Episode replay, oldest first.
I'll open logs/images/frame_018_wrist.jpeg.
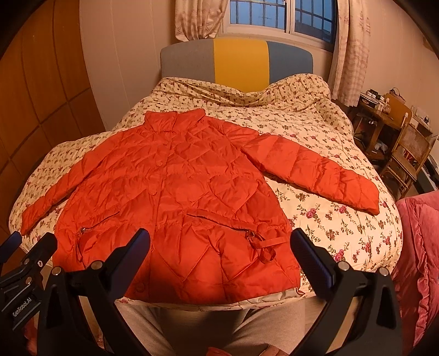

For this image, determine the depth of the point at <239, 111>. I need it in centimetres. 83 centimetres.
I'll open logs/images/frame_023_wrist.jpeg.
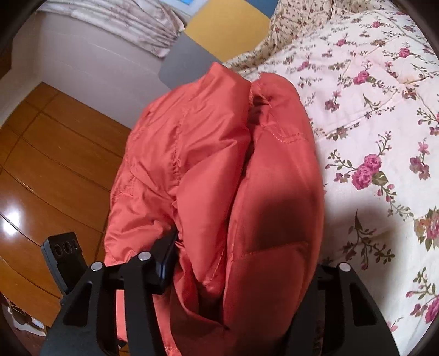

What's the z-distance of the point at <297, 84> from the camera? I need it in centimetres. 22 centimetres.
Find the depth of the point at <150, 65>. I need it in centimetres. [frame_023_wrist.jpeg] 109 centimetres.
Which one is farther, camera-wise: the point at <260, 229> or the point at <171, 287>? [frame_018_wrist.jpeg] The point at <260, 229>.
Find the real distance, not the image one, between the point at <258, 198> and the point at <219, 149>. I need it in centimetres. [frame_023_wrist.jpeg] 3 centimetres.
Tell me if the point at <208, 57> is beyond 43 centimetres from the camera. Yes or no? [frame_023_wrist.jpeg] Yes.
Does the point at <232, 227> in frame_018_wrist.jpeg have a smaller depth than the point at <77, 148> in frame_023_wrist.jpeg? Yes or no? Yes.
